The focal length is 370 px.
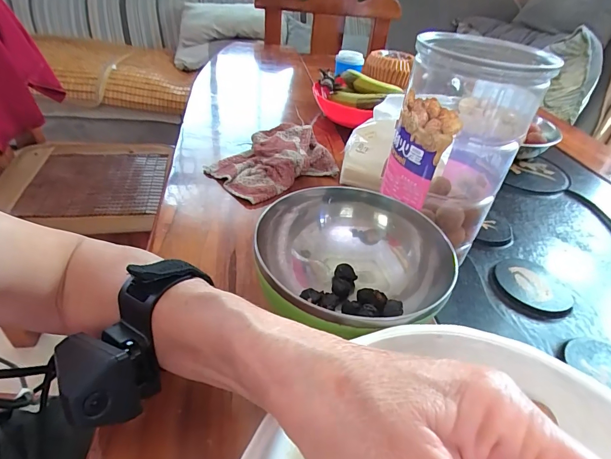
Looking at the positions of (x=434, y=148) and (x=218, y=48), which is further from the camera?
(x=218, y=48)

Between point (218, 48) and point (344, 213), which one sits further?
point (218, 48)

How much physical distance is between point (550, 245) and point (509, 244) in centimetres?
7.0

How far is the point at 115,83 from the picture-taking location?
191.0 centimetres

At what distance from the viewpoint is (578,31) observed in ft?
5.462

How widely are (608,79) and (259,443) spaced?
266.3 centimetres

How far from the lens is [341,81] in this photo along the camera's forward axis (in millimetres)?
775

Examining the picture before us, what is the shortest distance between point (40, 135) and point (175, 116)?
2.958 feet

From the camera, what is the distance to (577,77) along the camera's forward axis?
5.660ft

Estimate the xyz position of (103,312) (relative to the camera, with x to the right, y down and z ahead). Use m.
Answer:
(-0.129, 0.053, 0.235)

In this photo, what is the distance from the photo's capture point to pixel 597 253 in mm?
471

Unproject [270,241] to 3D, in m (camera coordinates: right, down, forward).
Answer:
(-0.030, 0.010, 0.312)

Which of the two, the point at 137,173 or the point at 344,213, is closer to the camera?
the point at 344,213

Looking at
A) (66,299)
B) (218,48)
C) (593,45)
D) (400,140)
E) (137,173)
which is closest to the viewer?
(66,299)

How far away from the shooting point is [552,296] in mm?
377

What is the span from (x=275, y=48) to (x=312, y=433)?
51.64 inches

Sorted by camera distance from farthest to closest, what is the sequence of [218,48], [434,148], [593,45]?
[218,48]
[593,45]
[434,148]

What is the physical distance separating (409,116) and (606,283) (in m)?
0.319

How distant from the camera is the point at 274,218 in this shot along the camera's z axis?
12.28 inches

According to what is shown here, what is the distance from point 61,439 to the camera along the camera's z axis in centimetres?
37.6

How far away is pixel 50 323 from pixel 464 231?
346mm

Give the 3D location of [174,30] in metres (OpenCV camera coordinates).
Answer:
(-0.898, -1.358, 2.517)

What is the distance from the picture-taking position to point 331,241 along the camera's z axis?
32.6 centimetres
